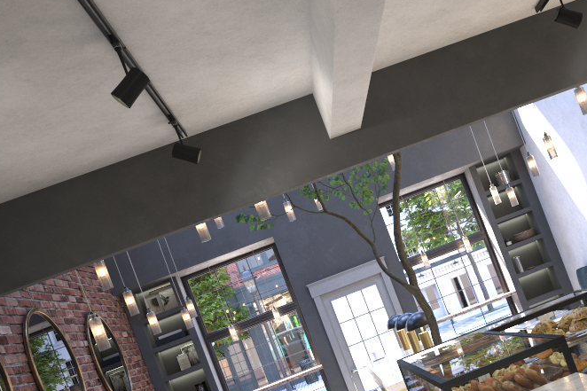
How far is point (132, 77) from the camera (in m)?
2.990
